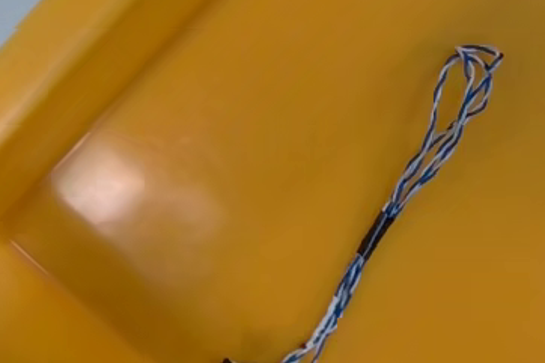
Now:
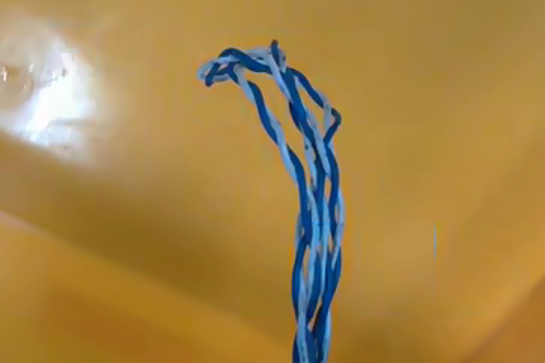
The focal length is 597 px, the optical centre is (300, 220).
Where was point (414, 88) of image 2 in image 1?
[515, 335]
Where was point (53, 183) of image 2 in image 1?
[198, 342]
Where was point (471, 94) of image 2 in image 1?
out of view
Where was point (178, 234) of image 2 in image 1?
out of view
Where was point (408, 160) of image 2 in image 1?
out of view
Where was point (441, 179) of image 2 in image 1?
out of view
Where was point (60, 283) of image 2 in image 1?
out of view
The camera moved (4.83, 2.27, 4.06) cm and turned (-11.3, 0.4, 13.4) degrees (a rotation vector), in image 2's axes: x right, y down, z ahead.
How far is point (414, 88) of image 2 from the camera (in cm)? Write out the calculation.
Same point in image 1: (515, 335)
Lens distortion: small
Without the rotation = (515, 335) rotated by (11.3, -0.4, -13.4) degrees = (515, 165)
Disparity in x = 515 - 414 = 101 px
Pixels from centre = 515 - 300 = 215 px
Depth = (focal length * move right - pixels from centre * move ahead) / disparity = (597 * 4.83 - 215 * 4.06) / 101 = (2883.51 - 872.9) / 101 = 2010.61 / 101 = 19.9 cm
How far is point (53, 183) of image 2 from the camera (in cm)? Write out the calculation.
Same point in image 1: (198, 342)
Lens distortion: small
Without the rotation = (198, 342) rotated by (11.3, -0.4, -13.4) degrees = (213, 244)
Disparity in x = 213 - 53 = 160 px
Pixels from centre = 213 - 300 = -87 px
Depth = (focal length * move right - pixels from centre * move ahead) / disparity = (597 * 4.83 - (-87) * 4.06) / 160 = (2883.51 - (-353.22)) / 160 = 3236.73 / 160 = 20.2 cm
